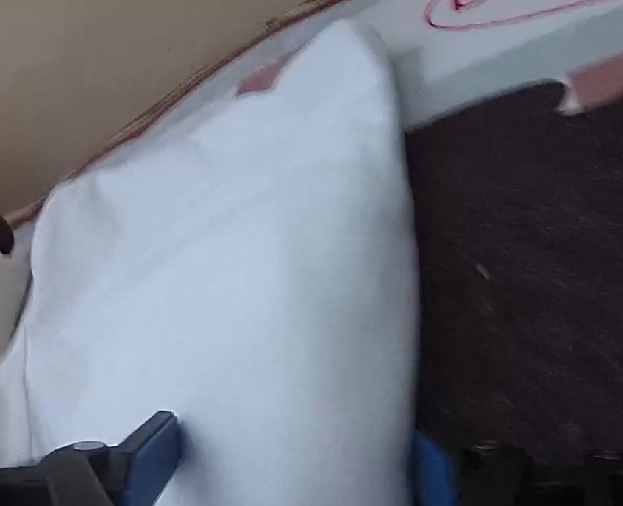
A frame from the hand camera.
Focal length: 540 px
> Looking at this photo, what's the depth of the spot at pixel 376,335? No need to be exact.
14 cm
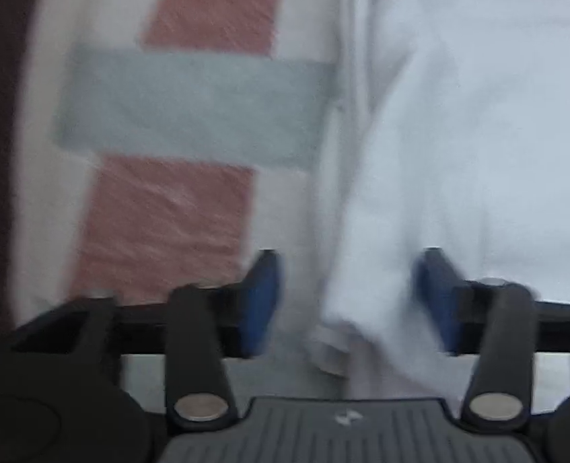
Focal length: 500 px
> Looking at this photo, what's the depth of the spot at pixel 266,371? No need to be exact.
17 cm
